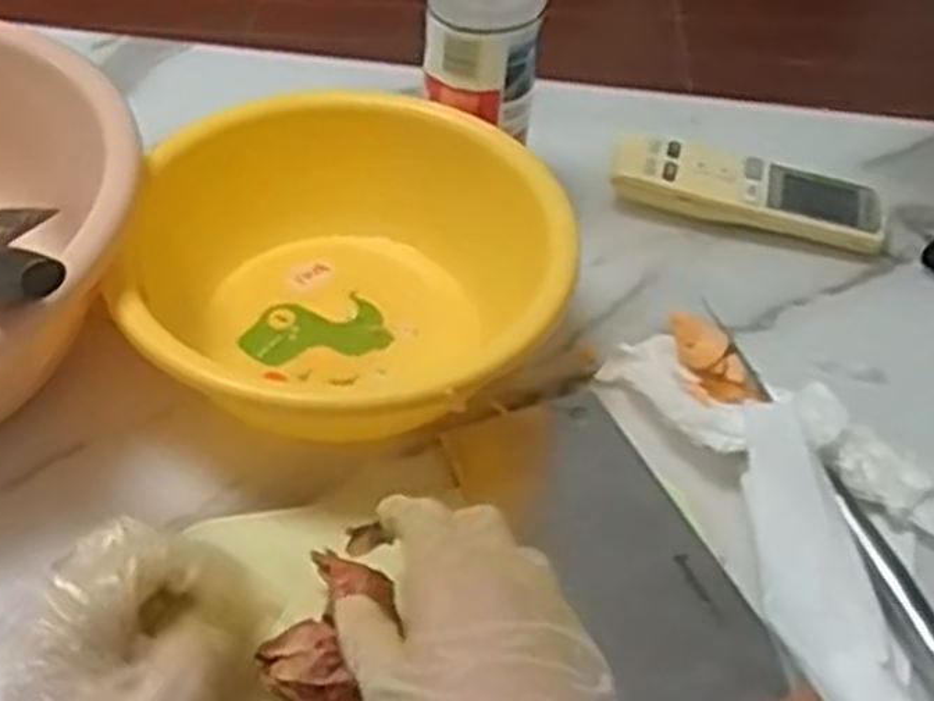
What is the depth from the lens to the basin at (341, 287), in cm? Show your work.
Opposite edges: (105, 273), (577, 273)
Actual size parallel to the image plane ≈ 23.3 cm
Size in the image = 577 − 105 = 472 px
Focal length ≈ 1090 px
Distance = focal length × actual size / size in the image = 1090 × 23.3 / 472 = 53.8 cm
